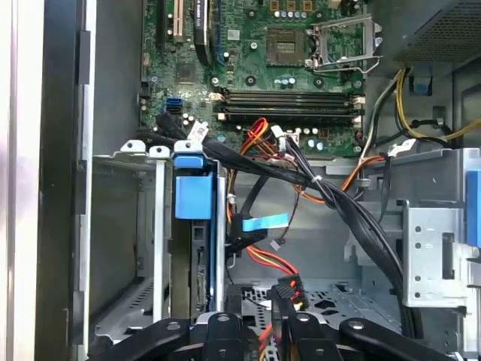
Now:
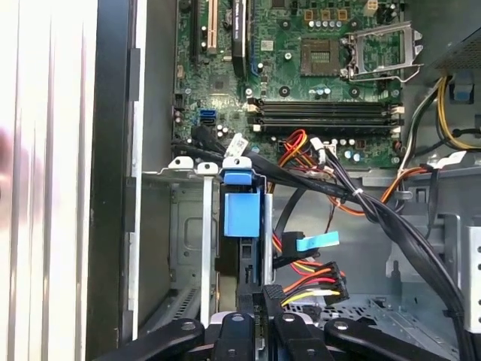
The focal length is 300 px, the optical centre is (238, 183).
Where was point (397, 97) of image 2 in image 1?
[360, 88]
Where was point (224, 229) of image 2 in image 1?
[175, 211]
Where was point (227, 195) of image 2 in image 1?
[178, 178]
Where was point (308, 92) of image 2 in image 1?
[274, 81]
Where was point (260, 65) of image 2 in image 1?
[226, 54]
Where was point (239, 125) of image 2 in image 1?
[205, 113]
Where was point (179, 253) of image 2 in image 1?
[146, 241]
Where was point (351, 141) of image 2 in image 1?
[314, 130]
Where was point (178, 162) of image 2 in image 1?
[130, 145]
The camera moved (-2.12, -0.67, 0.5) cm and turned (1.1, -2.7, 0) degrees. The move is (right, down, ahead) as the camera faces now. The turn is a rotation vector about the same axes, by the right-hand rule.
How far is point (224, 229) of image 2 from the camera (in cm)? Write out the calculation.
In image 1: (175, 211)
Lens distortion: small
Without the rotation = (175, 211) rotated by (-1.1, 2.7, 0) degrees = (190, 217)
Disparity in x = 190 - 224 = -34 px
Pixels from centre = 190 - 238 = -48 px
Depth = (focal length × move right - pixels from centre × move ahead) / disparity = (300 × (-2.12) - (-48) × 0.5) / (-34) = (-636 - (-24)) / (-34) = -612 / (-34) = 18.0 cm
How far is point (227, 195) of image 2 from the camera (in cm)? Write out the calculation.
In image 1: (178, 178)
Lens distortion: small
Without the rotation = (178, 178) rotated by (-1.1, 2.7, 0) degrees = (193, 184)
Disparity in x = 193 - 227 = -34 px
Pixels from centre = 193 - 238 = -45 px
Depth = (focal length × move right - pixels from centre × move ahead) / disparity = (300 × (-2.12) - (-45) × 0.5) / (-34) = (-636 - (-22.5)) / (-34) = -613.5 / (-34) = 18.0 cm
